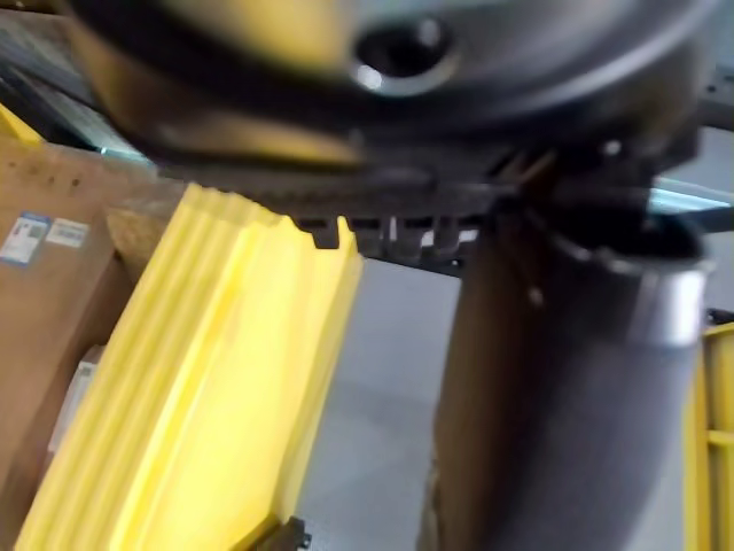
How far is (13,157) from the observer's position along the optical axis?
0.41 m

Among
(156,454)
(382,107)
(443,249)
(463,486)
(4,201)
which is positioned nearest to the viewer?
(382,107)

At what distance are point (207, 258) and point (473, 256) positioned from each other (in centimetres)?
17.6

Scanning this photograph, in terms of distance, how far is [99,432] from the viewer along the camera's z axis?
0.570 feet

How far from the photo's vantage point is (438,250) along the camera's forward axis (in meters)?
0.09

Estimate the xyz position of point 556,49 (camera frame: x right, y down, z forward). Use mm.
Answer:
(20, -28, 39)

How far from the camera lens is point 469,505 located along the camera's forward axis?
0.06 m

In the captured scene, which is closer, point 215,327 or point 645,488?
point 645,488

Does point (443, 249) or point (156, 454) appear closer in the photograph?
point (443, 249)

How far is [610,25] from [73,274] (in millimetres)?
471

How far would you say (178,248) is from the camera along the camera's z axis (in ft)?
0.65

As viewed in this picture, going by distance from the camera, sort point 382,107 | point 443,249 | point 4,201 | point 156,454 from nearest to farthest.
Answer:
point 382,107 < point 443,249 < point 156,454 < point 4,201

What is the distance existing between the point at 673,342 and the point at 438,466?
0.165ft

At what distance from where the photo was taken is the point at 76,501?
16.6 cm

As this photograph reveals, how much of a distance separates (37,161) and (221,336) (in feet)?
1.38

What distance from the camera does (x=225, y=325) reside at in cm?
19.7

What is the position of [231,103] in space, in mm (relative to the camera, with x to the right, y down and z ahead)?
(-19, -24, 43)

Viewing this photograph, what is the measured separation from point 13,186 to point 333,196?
1.818 feet

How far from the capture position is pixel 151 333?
18.5 centimetres

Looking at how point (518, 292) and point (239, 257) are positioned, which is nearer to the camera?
point (518, 292)

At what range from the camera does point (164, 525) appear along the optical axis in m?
0.18

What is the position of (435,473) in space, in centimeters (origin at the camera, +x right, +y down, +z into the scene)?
(1.2, 4.1, 8.0)
